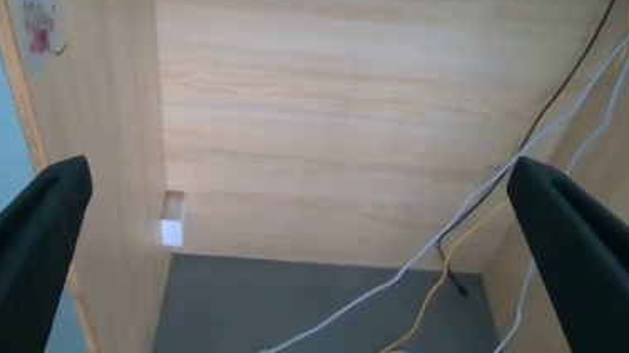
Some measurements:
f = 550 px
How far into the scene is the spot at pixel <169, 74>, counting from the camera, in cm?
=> It's roughly 93.7 cm from the lens.
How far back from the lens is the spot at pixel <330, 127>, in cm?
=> Roughly 103.5 cm.
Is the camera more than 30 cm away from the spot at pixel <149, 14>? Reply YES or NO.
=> YES
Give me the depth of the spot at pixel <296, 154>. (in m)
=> Maybe 1.073 m.
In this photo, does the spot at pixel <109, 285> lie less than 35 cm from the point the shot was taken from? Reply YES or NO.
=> NO
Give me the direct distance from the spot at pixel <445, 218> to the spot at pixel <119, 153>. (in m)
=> Estimated: 0.751 m.
